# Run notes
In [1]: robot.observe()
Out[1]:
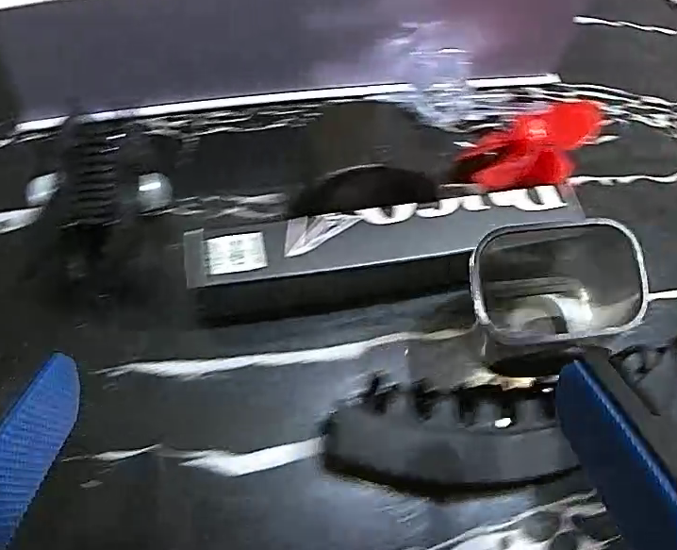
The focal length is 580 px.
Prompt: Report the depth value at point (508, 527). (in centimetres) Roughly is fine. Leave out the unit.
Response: 15

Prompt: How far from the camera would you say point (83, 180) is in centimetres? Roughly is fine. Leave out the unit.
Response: 16

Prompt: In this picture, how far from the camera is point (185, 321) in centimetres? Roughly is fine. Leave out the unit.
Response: 17

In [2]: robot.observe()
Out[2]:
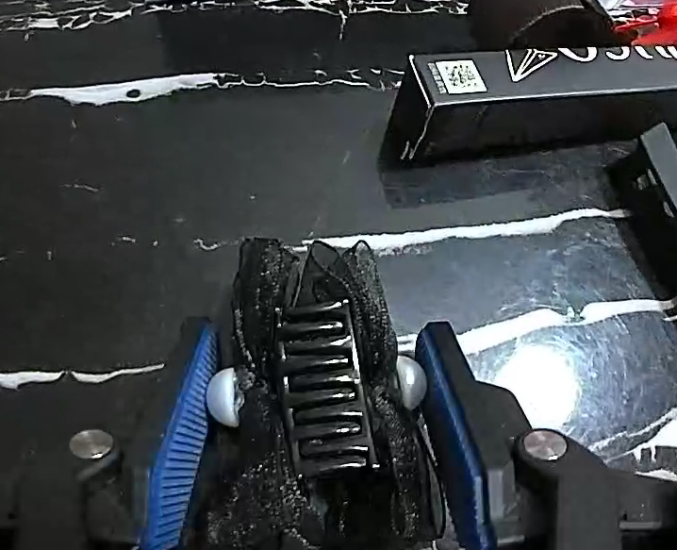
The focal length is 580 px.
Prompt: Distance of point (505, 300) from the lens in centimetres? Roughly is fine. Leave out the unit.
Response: 15

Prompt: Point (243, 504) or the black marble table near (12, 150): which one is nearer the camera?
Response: point (243, 504)

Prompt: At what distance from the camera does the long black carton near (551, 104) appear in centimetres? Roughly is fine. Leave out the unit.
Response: 15

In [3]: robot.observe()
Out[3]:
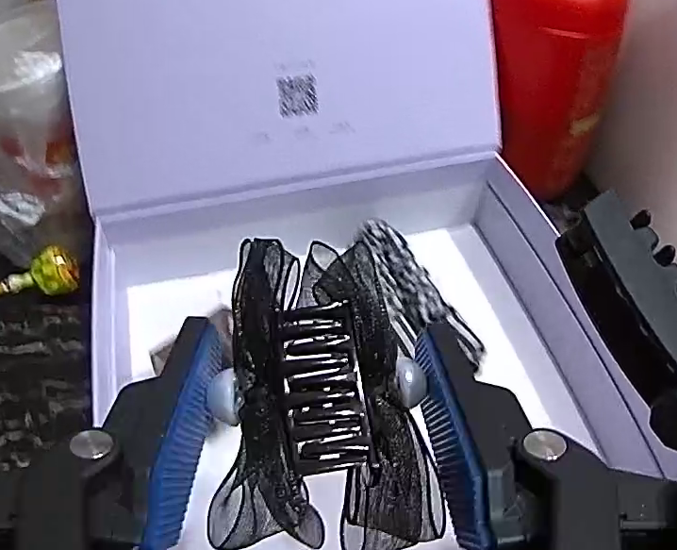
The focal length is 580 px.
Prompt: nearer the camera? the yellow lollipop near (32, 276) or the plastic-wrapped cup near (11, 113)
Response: plastic-wrapped cup

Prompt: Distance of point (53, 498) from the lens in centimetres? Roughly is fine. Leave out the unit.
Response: 7

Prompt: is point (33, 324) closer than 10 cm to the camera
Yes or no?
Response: no

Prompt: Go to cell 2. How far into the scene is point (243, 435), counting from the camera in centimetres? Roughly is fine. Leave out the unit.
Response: 11

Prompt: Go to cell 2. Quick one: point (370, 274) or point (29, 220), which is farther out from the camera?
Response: point (29, 220)

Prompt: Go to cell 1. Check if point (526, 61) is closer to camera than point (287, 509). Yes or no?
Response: no

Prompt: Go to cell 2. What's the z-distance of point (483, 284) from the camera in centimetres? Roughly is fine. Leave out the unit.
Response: 15

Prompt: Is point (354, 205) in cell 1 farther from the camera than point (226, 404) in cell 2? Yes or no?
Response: yes

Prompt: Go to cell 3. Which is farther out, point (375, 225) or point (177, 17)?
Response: point (375, 225)

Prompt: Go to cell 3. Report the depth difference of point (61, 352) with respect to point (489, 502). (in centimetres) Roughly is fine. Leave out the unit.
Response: 21

